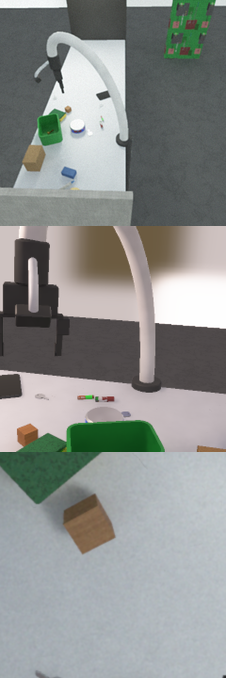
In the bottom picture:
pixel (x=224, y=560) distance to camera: 32.6 cm
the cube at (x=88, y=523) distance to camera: 26.0 cm
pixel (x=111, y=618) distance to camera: 34.6 cm
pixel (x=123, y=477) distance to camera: 27.6 cm
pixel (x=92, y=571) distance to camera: 31.6 cm
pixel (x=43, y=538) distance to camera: 29.4 cm
